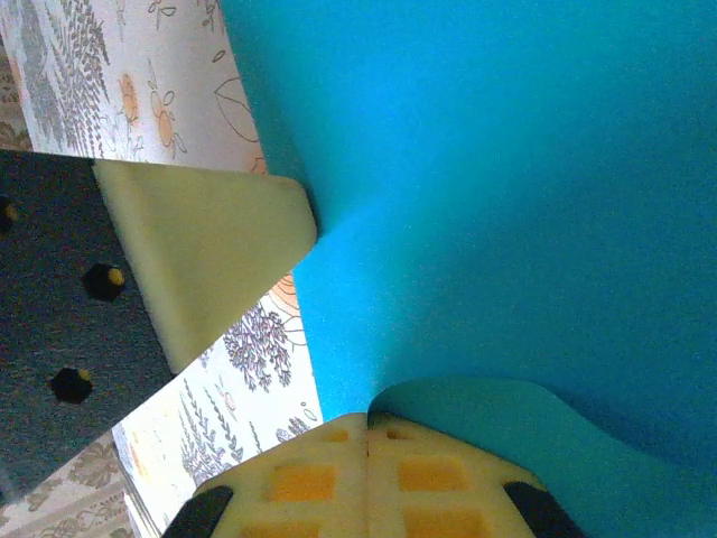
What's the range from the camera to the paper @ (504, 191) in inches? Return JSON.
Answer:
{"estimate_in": 2}
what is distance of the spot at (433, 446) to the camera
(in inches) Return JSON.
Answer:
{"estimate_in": 3}
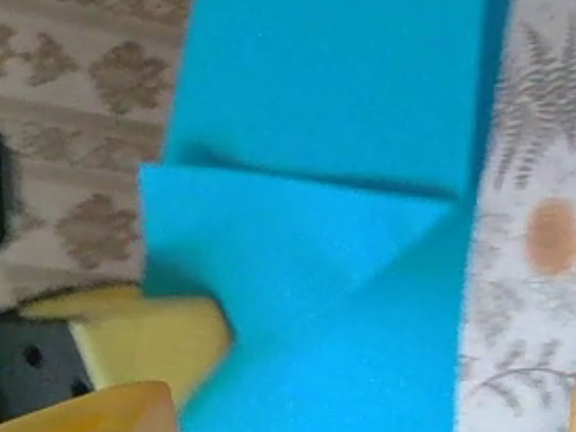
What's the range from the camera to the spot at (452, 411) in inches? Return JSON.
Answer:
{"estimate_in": 8}
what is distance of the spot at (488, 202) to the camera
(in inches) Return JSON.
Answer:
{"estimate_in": 19}
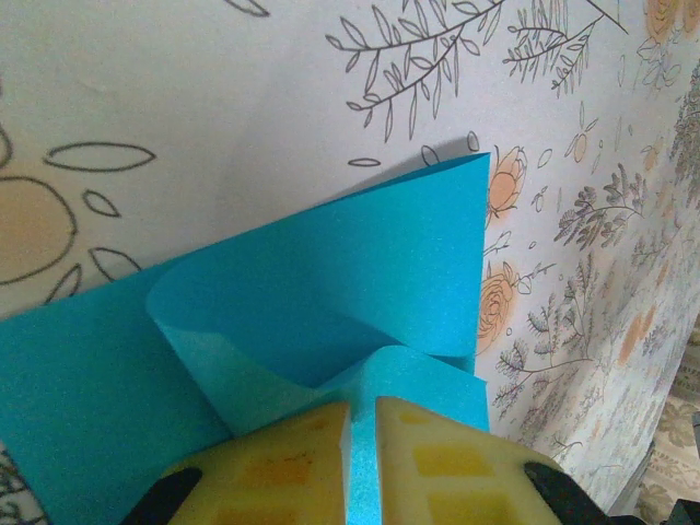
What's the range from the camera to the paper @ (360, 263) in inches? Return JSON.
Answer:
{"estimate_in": 3}
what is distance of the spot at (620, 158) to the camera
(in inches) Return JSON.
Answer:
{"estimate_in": 7}
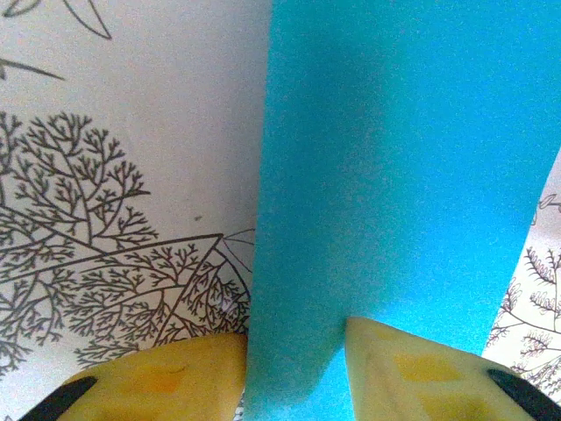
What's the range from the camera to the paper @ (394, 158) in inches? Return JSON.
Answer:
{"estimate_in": 3}
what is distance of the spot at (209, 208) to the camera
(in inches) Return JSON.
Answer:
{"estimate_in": 3}
